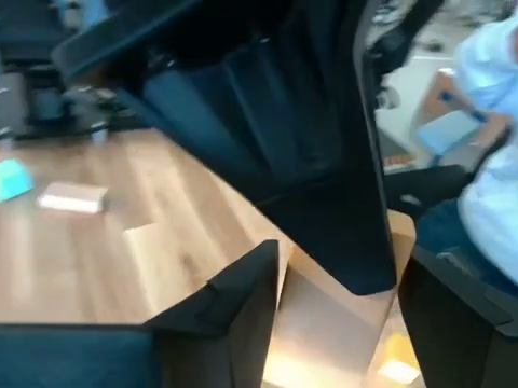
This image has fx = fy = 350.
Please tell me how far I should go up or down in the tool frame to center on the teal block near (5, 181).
The up/down offset of the teal block near (5, 181) from the tool axis, in the tool frame, is 2.3 in down.
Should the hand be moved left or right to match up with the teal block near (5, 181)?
Measured against the claw, the teal block near (5, 181) lies left.
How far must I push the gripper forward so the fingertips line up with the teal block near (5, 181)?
Measured along the approach axis, the fingertips are short of the teal block near (5, 181) by 10.6 in.
